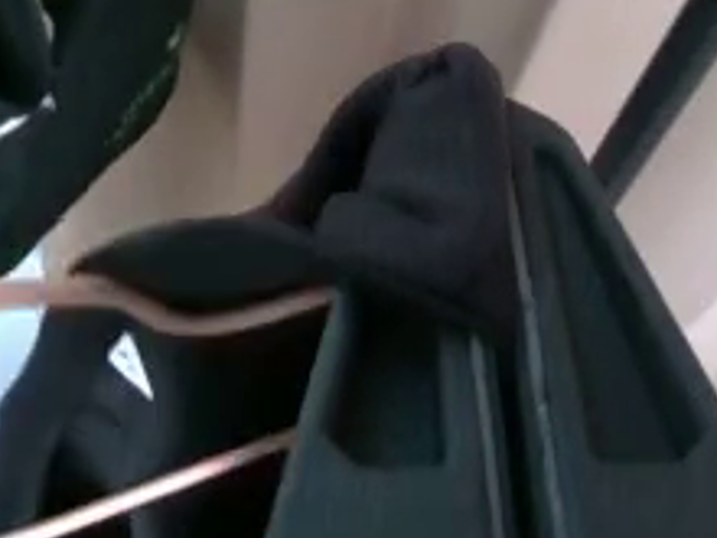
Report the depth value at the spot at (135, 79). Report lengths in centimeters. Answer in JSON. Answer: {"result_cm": 71.0}
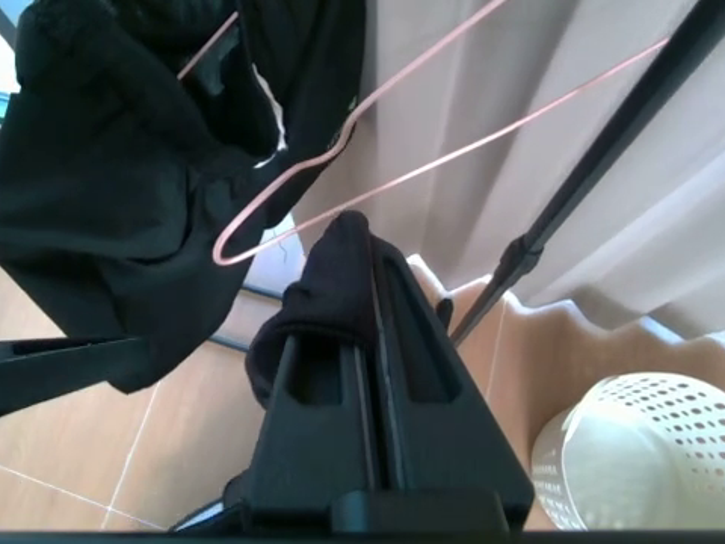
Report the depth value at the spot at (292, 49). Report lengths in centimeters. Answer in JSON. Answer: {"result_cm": 47.8}
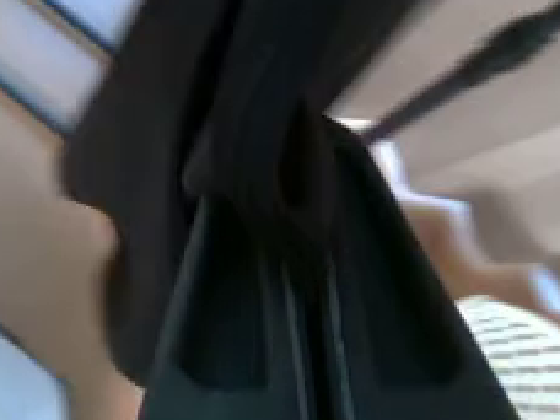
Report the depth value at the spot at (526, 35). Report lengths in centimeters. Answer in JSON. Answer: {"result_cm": 55.7}
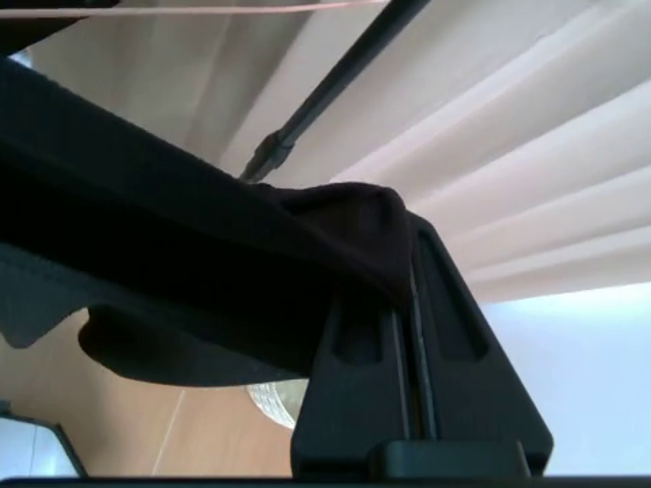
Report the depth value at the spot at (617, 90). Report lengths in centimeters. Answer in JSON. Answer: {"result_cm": 55.2}
